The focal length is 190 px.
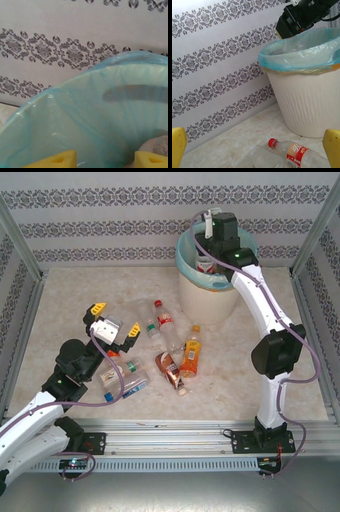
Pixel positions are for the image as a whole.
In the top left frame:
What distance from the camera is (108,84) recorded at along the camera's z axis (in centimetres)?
19.1

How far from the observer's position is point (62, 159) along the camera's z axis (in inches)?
3.19

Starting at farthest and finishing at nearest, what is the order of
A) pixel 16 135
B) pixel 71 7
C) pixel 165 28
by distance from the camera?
1. pixel 71 7
2. pixel 165 28
3. pixel 16 135

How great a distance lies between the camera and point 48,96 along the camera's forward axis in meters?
0.163

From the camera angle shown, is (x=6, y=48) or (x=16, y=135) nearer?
(x=16, y=135)

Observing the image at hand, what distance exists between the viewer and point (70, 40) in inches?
12.69

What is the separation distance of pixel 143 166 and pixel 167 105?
15.7 cm

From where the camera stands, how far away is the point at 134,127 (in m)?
0.231

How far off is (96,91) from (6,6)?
220 millimetres

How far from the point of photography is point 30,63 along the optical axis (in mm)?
395

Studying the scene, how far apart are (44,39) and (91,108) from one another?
19.0cm

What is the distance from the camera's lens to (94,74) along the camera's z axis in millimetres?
178

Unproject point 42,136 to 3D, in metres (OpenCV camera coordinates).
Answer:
(-0.035, 0.045, 0.166)

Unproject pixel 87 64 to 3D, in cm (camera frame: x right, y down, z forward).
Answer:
(0.8, -3.6, 35.0)

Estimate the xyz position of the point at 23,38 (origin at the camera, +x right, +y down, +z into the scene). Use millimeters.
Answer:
(-106, -80, 351)

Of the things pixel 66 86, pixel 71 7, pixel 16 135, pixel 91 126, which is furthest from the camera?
pixel 71 7

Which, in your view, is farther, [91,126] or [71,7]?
[71,7]

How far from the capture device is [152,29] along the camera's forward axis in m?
0.264

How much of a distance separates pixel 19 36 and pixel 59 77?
10.9 centimetres

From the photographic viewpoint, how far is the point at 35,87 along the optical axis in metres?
0.454

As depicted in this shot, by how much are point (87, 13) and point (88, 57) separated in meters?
0.083

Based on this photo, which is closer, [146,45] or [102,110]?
[102,110]

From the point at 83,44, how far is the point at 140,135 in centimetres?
17.2
